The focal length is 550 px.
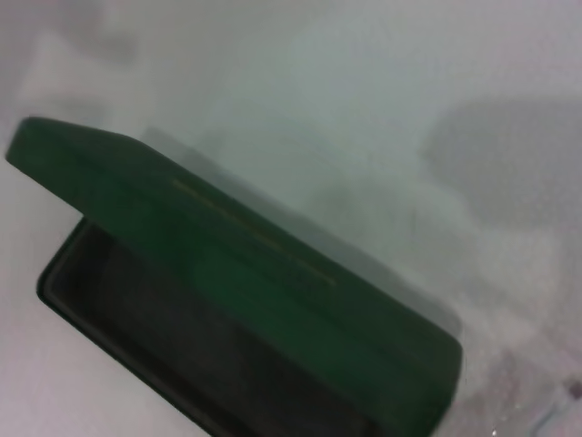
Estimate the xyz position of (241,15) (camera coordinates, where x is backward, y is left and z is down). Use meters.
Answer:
(-0.293, 0.030, -0.108)

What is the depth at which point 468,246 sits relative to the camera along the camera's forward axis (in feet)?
0.796

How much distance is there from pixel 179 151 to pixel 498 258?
0.160 meters

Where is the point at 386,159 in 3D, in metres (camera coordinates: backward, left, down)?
(-0.258, -0.042, -0.028)

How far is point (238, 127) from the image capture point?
0.907ft

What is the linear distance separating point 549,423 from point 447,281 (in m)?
0.067

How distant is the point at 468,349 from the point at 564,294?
46 millimetres

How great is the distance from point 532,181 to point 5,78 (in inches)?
10.92

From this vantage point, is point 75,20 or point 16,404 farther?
point 75,20

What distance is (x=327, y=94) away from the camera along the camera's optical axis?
271mm

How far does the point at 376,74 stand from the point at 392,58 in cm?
1.1

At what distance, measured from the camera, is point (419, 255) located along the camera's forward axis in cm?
24.5

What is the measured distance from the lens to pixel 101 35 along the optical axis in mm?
302

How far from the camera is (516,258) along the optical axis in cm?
23.8

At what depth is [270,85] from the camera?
28.0 centimetres

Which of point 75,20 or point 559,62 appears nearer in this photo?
point 559,62

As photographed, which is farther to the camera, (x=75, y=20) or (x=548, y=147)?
(x=75, y=20)

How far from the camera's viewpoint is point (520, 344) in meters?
0.230

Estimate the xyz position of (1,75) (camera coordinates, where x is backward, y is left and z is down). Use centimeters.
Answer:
(-30.7, 16.3, -8.0)

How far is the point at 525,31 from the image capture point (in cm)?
26.2

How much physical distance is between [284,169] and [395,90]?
0.065m
